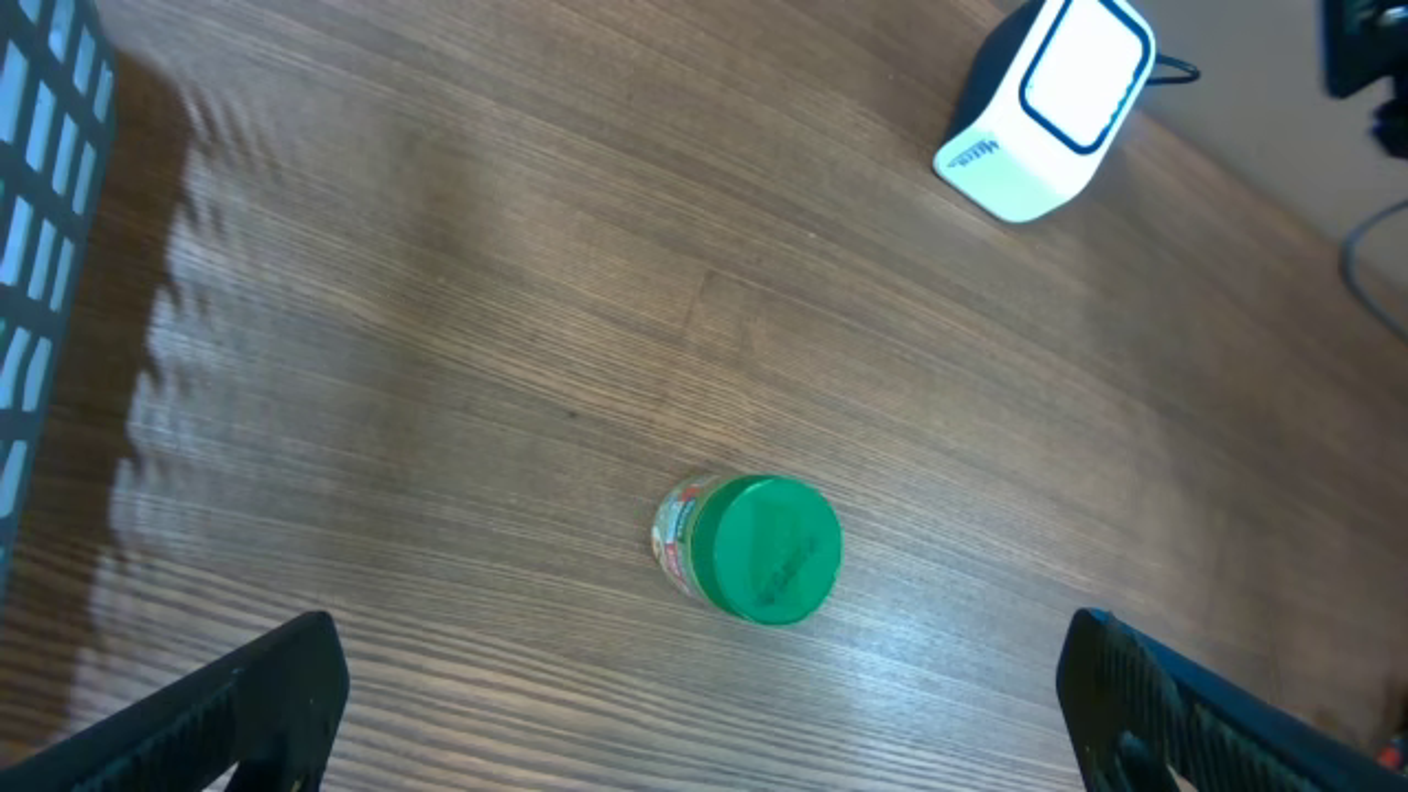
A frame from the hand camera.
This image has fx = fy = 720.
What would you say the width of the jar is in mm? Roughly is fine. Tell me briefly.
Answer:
Around 61 mm across.
